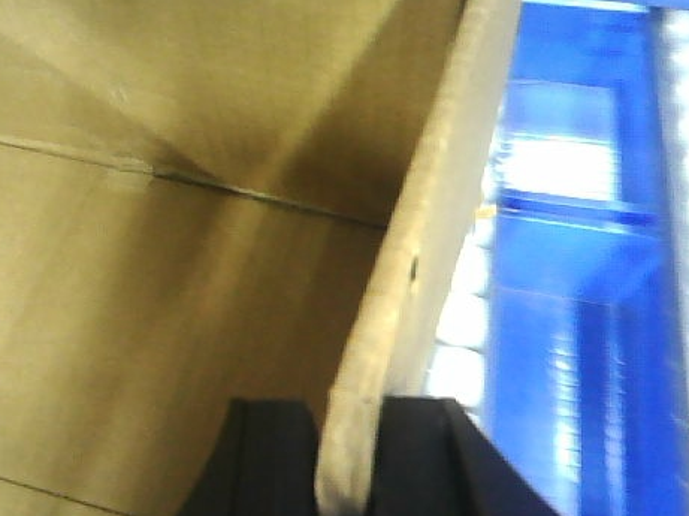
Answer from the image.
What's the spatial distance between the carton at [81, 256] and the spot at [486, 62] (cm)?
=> They're about 23.2 centimetres apart.
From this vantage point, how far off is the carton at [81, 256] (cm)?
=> 33.2 centimetres or so.
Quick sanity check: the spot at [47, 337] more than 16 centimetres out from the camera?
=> yes
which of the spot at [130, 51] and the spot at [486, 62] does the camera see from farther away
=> The spot at [130, 51], by depth.
